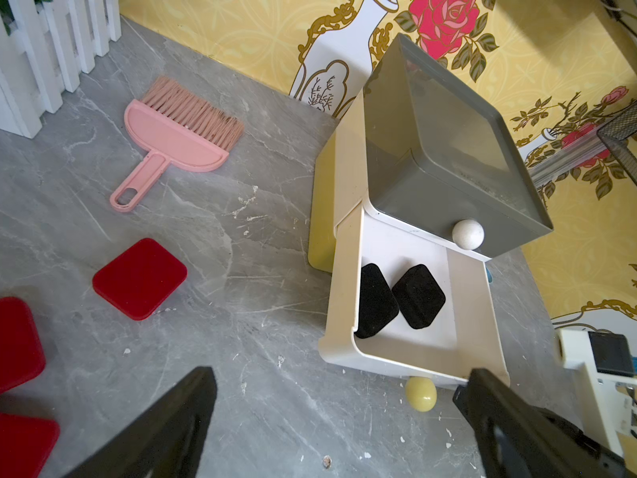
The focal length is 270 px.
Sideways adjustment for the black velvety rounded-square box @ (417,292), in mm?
right: 93 mm
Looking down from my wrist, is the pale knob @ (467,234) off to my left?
no
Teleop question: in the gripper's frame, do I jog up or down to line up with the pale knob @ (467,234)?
down
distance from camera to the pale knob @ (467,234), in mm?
264 mm
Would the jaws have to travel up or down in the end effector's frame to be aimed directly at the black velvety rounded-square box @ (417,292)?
down
